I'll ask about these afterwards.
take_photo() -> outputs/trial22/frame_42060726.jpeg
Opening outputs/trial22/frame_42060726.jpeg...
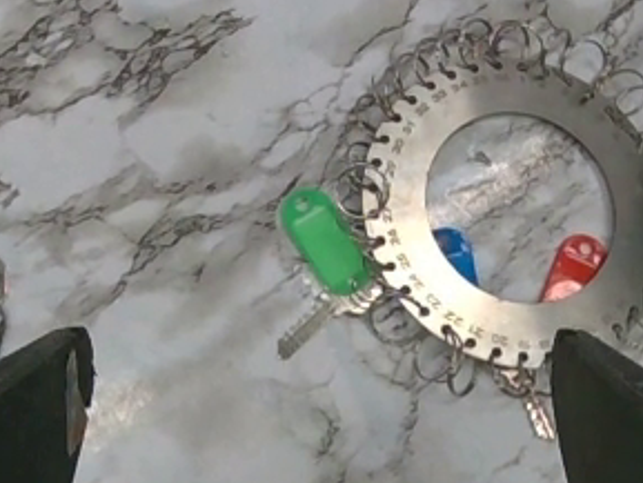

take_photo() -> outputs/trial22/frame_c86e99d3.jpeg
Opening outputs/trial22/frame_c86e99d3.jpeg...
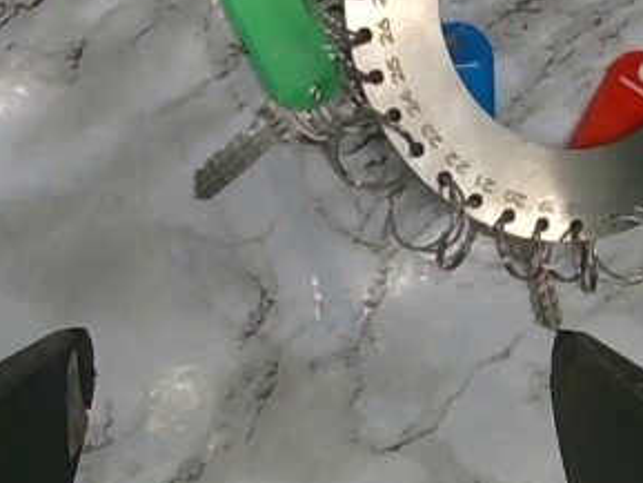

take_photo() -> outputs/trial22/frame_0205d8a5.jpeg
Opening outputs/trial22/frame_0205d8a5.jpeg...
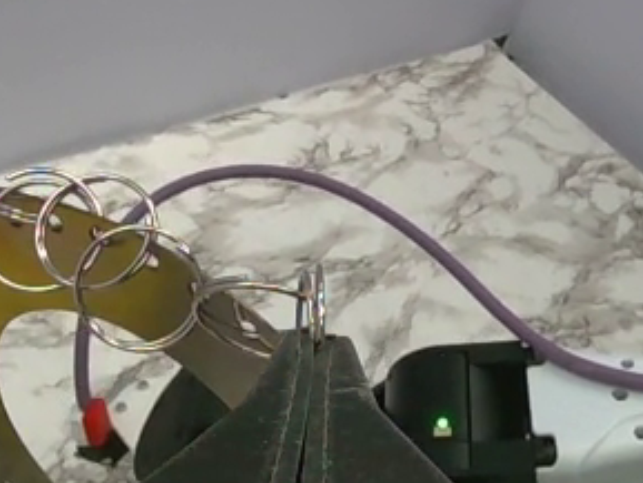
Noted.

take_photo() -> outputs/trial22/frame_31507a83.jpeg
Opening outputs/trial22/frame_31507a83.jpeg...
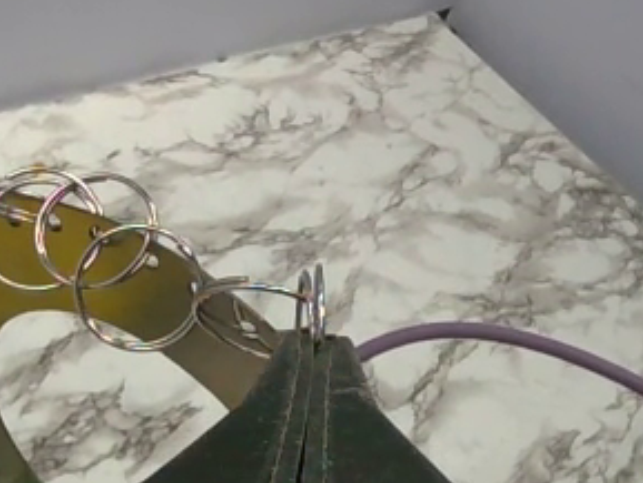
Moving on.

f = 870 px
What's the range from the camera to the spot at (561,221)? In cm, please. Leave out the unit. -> 87.7
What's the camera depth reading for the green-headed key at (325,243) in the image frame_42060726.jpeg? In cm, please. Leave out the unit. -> 36.1
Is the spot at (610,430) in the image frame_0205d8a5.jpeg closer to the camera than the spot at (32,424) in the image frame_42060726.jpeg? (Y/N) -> N
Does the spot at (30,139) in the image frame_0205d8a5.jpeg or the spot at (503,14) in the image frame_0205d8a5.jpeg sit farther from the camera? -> spot at (503,14) in the image frame_0205d8a5.jpeg
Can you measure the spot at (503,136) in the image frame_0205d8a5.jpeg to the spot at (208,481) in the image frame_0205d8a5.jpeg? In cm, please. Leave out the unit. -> 91.8
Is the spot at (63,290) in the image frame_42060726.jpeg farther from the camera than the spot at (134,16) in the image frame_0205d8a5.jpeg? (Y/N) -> N
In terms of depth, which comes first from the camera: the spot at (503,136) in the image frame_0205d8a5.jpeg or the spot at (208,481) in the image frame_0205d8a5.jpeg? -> spot at (208,481) in the image frame_0205d8a5.jpeg
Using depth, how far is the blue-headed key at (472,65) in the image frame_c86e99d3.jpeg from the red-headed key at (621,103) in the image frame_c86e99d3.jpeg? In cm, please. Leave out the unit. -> 5.2
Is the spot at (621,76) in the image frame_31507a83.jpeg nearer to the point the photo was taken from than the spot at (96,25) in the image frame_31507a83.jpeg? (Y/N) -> N
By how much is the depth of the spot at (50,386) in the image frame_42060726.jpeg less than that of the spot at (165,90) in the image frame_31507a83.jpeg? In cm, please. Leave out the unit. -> 71.0
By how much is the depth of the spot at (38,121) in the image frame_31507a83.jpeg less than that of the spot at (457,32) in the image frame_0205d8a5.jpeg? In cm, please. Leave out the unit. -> 29.0
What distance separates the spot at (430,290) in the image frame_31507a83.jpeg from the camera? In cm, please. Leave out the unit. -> 76.3
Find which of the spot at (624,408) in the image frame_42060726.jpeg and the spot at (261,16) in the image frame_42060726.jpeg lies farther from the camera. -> spot at (261,16) in the image frame_42060726.jpeg
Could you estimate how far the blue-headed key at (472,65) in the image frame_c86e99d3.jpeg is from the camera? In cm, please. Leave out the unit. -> 24.5
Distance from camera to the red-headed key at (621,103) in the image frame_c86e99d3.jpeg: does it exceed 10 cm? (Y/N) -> Y
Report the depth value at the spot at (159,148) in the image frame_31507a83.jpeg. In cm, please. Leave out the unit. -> 78.7
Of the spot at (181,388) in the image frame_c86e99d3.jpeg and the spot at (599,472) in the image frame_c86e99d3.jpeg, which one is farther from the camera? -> spot at (181,388) in the image frame_c86e99d3.jpeg
